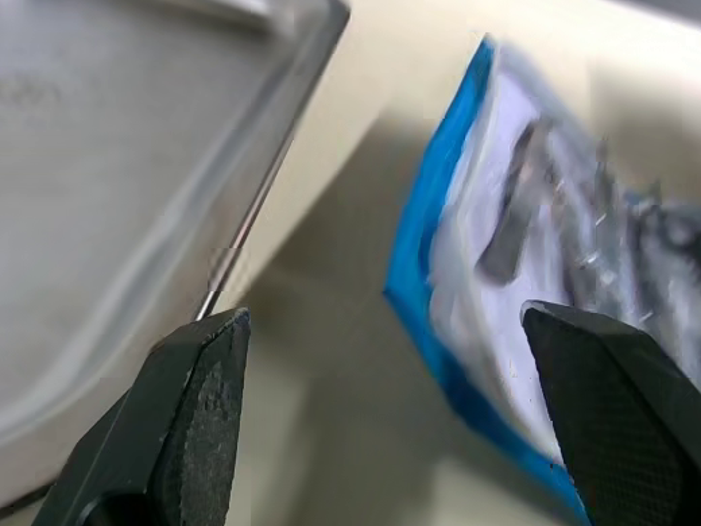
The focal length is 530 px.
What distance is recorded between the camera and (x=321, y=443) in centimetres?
11.8

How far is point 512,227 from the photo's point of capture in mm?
125

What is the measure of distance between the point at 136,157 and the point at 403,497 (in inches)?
5.48

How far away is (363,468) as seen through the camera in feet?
0.38

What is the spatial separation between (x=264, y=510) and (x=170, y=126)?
147 millimetres

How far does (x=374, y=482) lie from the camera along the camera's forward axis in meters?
0.11

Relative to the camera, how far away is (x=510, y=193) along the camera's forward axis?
0.13 metres

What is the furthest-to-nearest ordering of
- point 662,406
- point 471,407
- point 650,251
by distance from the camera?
point 650,251, point 471,407, point 662,406

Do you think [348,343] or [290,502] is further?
[348,343]

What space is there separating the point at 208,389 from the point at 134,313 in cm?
7.0

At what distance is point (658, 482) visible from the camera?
0.06 m

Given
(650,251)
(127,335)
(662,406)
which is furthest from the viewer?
(650,251)

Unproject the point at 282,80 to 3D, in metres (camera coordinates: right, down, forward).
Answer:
(-0.031, -0.084, 0.246)

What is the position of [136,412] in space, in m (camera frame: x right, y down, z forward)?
(-0.026, 0.018, 0.063)

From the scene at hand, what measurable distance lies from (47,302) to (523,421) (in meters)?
0.11

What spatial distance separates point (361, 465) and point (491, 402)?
0.04 m

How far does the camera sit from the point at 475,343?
99mm

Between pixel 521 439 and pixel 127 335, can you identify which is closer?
pixel 521 439

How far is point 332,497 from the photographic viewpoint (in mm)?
110

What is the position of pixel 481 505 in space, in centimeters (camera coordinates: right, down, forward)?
(2.8, 5.2, 11.4)

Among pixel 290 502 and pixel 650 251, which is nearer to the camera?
pixel 290 502

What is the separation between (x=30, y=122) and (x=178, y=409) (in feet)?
0.54

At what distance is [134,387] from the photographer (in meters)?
0.07
